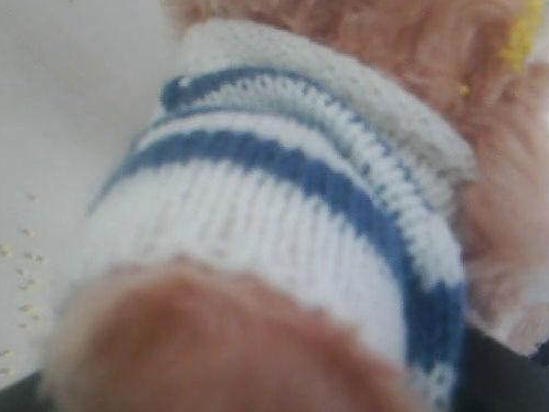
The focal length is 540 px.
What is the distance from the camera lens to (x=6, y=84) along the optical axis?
0.169 meters

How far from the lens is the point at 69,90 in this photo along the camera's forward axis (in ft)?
0.621

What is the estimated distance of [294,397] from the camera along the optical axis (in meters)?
0.064

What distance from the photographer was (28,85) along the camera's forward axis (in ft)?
0.577

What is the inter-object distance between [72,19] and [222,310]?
160 millimetres

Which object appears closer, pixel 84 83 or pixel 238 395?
pixel 238 395

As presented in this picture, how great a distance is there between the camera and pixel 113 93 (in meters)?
0.206

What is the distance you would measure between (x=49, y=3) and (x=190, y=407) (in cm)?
16.2

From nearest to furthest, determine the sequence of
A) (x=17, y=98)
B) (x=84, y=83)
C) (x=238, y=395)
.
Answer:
(x=238, y=395) < (x=17, y=98) < (x=84, y=83)

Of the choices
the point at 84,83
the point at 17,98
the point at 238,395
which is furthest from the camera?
the point at 84,83

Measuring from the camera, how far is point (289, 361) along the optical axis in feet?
0.211

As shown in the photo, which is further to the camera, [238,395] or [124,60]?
[124,60]

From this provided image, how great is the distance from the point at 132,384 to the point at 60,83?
148 mm

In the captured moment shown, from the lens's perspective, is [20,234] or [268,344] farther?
[20,234]

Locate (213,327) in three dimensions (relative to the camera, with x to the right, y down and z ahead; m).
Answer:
(-0.007, 0.014, 0.064)

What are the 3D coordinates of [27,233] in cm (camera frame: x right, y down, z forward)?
(-8.0, 0.9, 17.8)

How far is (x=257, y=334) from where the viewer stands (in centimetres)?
6.4

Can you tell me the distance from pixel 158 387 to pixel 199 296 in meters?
0.011

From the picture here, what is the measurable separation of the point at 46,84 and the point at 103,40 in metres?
0.031

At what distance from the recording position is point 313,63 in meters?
0.090

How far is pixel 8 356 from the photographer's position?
0.574 ft

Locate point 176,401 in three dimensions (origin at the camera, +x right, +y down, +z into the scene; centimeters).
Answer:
(-1.1, 2.2, 6.3)
